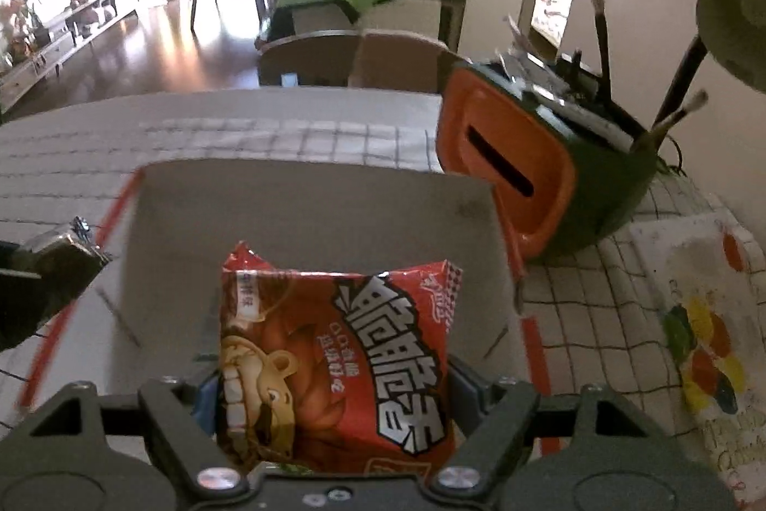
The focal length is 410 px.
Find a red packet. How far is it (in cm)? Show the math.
Location: (332, 363)
Edge pixels: (220, 355), (447, 365)
Apparent span = sqrt((447 - 220)^2 + (365 - 355)^2) = 227 px
True span ≈ 7.0 cm
Depth = focal length * true span / apparent span = 410 * 7.0 / 227 = 12.6 cm
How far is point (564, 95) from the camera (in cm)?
30.6
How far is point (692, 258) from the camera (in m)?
0.333
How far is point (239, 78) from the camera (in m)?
2.276
